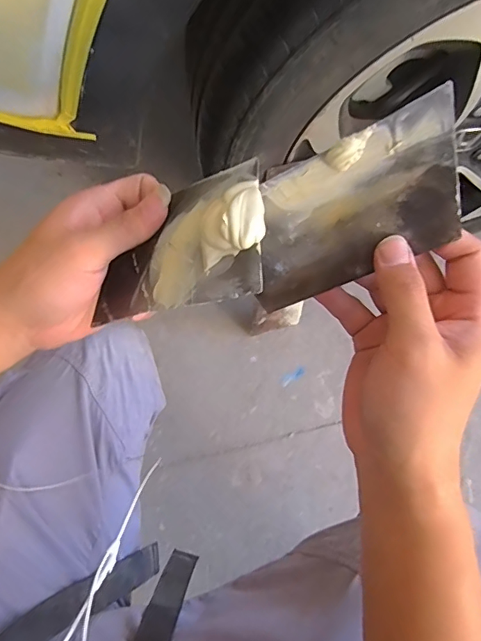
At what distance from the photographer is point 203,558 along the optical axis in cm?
75.8

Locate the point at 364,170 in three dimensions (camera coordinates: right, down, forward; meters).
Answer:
(0.061, -0.073, 0.239)

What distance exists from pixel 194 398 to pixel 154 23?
1.937 feet

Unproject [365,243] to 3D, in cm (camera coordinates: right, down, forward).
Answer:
(6.8, -4.2, 26.4)

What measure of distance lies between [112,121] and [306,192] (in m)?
0.27

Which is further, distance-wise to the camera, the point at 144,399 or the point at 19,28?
the point at 144,399

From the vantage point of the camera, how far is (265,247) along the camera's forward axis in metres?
0.28

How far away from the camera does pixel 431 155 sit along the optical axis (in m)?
0.23

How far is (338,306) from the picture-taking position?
0.30 meters

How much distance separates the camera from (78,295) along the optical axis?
290 mm

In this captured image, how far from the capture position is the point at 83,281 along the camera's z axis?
0.941 feet

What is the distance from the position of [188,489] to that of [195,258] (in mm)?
596

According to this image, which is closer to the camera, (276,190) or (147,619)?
(276,190)

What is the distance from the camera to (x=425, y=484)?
24.1 centimetres

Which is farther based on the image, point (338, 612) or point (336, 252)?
point (338, 612)

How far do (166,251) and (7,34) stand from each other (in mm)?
208

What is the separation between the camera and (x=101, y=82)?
1.293ft

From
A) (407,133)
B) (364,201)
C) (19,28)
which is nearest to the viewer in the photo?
(407,133)

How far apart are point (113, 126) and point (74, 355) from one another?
0.26m

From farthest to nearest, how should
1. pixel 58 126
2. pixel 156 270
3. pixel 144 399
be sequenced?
pixel 144 399
pixel 58 126
pixel 156 270

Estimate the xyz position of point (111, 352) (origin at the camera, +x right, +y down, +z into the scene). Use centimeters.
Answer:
(-15.2, 3.8, 57.4)

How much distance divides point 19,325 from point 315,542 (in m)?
0.35

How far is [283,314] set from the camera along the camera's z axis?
0.82 meters
